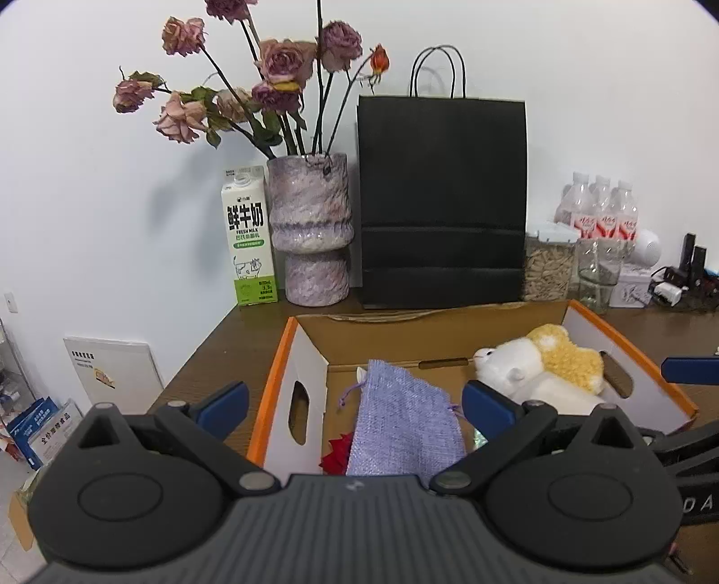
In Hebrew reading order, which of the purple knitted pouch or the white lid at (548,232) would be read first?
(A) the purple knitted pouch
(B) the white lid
(B) the white lid
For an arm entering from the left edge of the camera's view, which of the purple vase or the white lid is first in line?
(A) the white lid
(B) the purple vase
(B) the purple vase
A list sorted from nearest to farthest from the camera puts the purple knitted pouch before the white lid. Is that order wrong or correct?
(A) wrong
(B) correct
(B) correct
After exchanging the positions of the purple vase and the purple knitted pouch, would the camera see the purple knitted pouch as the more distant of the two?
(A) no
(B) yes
(B) yes
